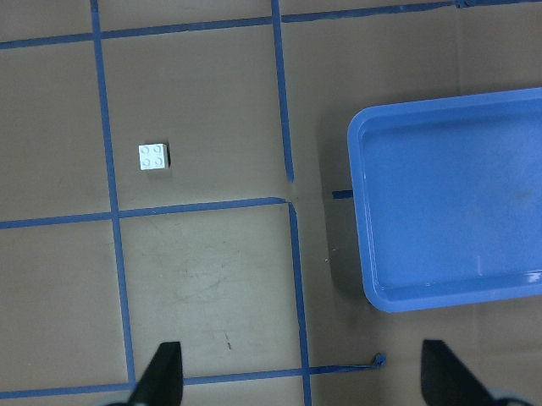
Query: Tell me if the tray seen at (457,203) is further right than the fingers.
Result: Yes
